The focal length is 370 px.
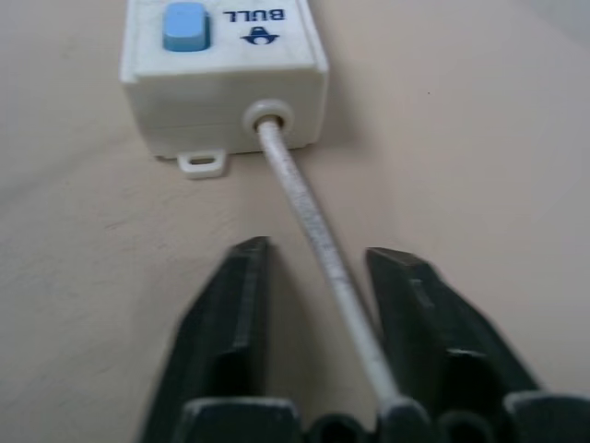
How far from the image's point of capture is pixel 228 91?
0.106 metres

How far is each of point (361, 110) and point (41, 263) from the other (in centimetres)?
11.8

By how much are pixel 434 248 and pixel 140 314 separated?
3.46 inches

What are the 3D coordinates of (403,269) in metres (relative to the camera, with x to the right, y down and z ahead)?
(0.024, 0.010, 0.077)

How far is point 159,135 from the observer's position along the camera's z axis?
4.39 inches

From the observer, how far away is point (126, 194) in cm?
11.6

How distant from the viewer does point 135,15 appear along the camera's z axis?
0.113m

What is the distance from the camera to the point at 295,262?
0.354ft

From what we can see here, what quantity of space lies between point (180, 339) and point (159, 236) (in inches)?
2.04

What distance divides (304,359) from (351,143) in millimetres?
77

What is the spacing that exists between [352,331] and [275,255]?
0.105 feet

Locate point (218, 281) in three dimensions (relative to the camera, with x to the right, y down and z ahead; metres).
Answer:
(-0.014, 0.012, 0.073)

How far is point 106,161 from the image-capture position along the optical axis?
4.78 inches

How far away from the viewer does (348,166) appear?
12.5cm

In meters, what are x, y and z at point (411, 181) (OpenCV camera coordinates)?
(0.042, -0.014, 0.125)

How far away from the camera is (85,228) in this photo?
0.357 ft

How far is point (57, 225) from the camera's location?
108 millimetres
